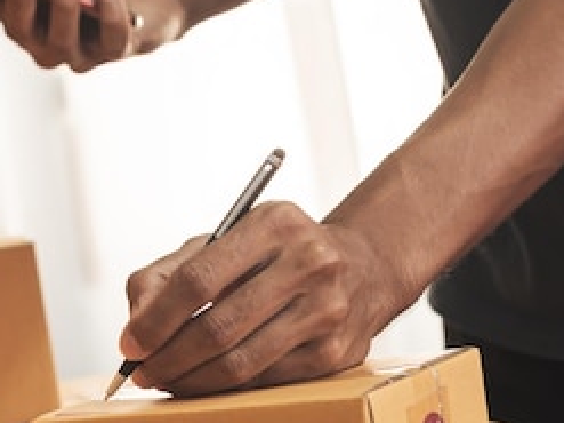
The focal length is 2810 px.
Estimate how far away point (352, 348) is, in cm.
117.8
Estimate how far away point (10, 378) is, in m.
1.62
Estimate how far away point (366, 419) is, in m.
1.10
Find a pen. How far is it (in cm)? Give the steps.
Position in the image: (218, 234)
Edges: (106, 398), (282, 149)
Apparent size = sqrt((282 - 106)^2 + (398 - 149)^2) = 305 px
True size ≈ 13.3 cm
Distance = focal length * true size / apparent size = 2810 * 13.3 / 305 = 122.5 cm
